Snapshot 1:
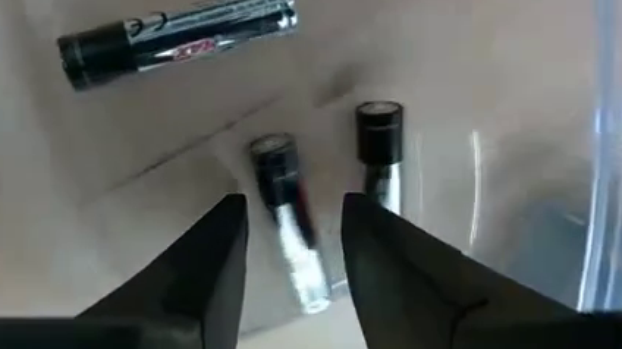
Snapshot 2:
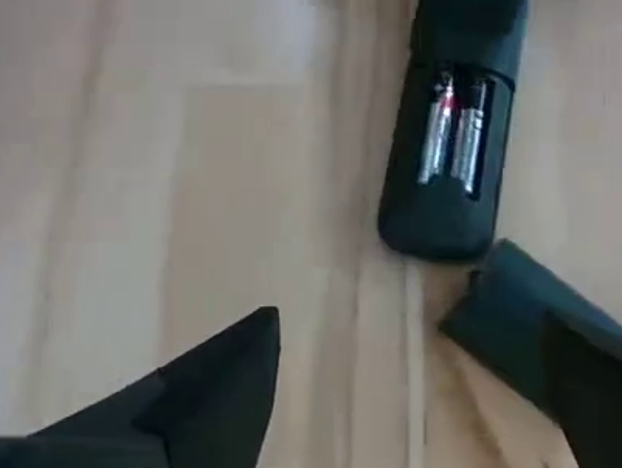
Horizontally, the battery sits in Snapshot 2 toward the right.
